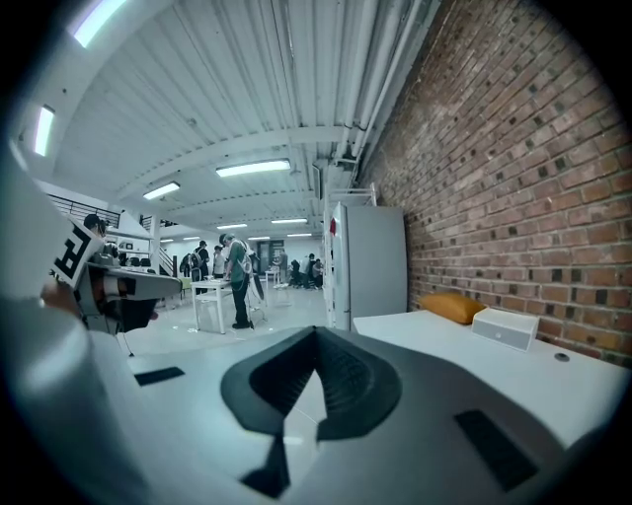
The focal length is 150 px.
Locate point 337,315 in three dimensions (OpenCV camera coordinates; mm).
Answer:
(170, 591, 1372)

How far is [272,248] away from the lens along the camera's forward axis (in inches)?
171.99

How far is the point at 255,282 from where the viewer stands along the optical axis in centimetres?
217.6

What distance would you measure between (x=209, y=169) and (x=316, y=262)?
341.8cm

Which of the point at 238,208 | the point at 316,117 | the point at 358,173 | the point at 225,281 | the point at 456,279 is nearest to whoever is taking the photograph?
the point at 456,279

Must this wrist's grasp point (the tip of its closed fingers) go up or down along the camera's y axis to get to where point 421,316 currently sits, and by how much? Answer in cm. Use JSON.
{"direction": "down", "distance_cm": 29.3}

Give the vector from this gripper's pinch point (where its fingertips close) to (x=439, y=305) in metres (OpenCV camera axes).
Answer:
(0.628, 0.213, 0.521)

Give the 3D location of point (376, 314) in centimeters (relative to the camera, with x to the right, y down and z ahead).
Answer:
(44.8, 47.4, 108.5)

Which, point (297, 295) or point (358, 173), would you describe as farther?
point (297, 295)

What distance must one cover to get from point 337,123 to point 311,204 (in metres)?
2.517

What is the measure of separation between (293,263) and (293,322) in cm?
203.8

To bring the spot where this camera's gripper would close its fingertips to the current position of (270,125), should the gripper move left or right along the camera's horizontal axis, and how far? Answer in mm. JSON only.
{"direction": "left", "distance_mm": 681}

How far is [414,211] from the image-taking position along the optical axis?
1075 mm

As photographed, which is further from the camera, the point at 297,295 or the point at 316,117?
the point at 297,295

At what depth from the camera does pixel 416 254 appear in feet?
3.576

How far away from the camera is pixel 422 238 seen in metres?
1.002

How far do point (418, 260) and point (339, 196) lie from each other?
1.199 metres

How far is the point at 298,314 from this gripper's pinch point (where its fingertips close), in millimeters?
3106

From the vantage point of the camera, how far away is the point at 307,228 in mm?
4461

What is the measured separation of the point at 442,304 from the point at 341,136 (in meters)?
2.227

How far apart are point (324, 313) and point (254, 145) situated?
316.0cm

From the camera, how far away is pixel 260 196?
3608mm

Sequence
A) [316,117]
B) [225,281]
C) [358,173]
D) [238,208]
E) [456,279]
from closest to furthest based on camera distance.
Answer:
1. [456,279]
2. [316,117]
3. [225,281]
4. [358,173]
5. [238,208]

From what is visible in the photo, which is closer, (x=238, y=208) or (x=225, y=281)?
(x=225, y=281)

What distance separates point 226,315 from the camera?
267.2 cm

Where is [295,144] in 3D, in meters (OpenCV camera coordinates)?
(-0.379, -1.748, 2.063)

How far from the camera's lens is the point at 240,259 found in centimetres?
212.2
